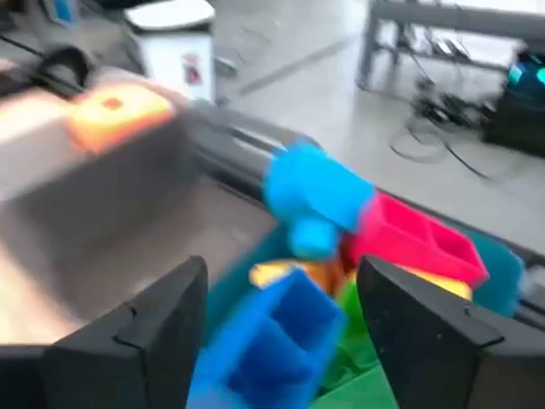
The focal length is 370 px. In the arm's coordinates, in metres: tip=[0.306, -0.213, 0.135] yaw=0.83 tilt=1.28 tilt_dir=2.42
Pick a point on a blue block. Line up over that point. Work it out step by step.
Blue block: at (262, 362)
Going straight down, the gripper lands at: (281, 338)
Error right in the picture ~ -0.007 m
Error up in the picture ~ -0.005 m
Picture right, in the arm's axes = (cos(yaw), sin(yaw)) = (cos(0.83), sin(0.83)) = (0.675, 0.738)
Picture up, in the arm's axes = (-sin(yaw), cos(yaw)) = (-0.738, 0.675)
Move = error right * picture right + error up * picture up = -0.007 * (0.675, 0.738) + (-0.005) * (-0.738, 0.675) = (-0.001, -0.009) m
New position = tip + move = (0.306, -0.213) + (-0.001, -0.009) = (0.305, -0.222) m
Distance to move = sqrt((-0.001)**2 + (-0.009)**2) = 0.009 m
Lined up to begin with (within 0.02 m)? 0.009 < 0.02, so yes
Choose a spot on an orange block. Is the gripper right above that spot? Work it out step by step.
Orange block: at (119, 109)
Going straight down, the gripper lands at: (281, 338)
Error right in the picture ~ -0.121 m
Error up in the picture ~ 0.228 m
Picture right, in the arm's axes = (cos(yaw), sin(yaw)) = (cos(0.83), sin(0.83)) = (0.675, 0.738)
Picture up, in the arm's axes = (-sin(yaw), cos(yaw)) = (-0.738, 0.675)
Move = error right * picture right + error up * picture up = -0.121 * (0.675, 0.738) + 0.228 * (-0.738, 0.675) = (-0.250, 0.065) m
New position = tip + move = (0.306, -0.213) + (-0.250, 0.065) = (0.056, -0.148) m
Distance to move = sqrt((-0.250)**2 + 0.065**2) = 0.258 m
Lined up (within 0.02 m)? 0.258 >= 0.02, so no
